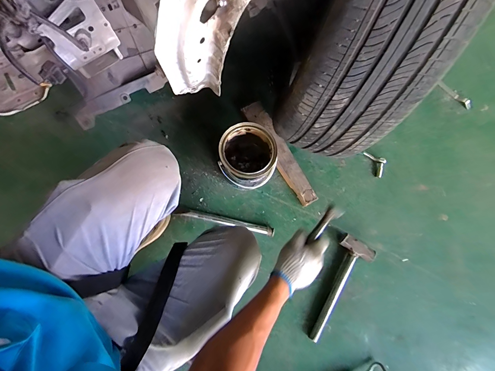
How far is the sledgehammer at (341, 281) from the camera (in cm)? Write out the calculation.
Edge pixels: (369, 247), (308, 336)
Physical size parallel to the image plane: about 32.0 cm
Apparent size = sqrt((369 - 308)^2 + (336 - 247)^2) = 108 px
Focal length: about 260 px
Depth = focal length * physical size / apparent size = 260 * 32.0 / 108 = 77.0 cm
